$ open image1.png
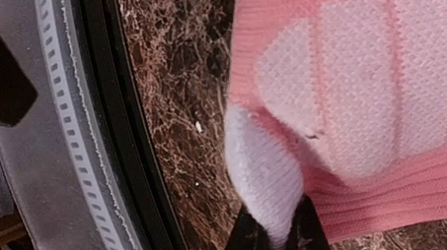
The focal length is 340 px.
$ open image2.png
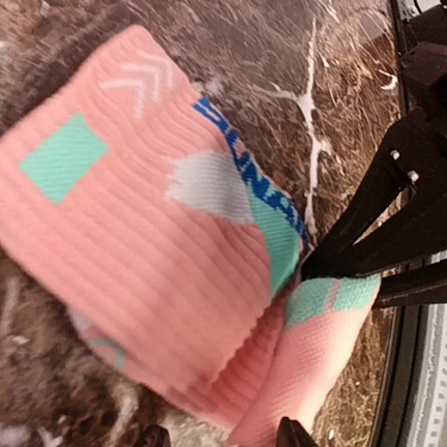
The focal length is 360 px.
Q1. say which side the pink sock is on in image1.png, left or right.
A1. Right

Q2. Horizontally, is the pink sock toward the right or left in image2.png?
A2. Left

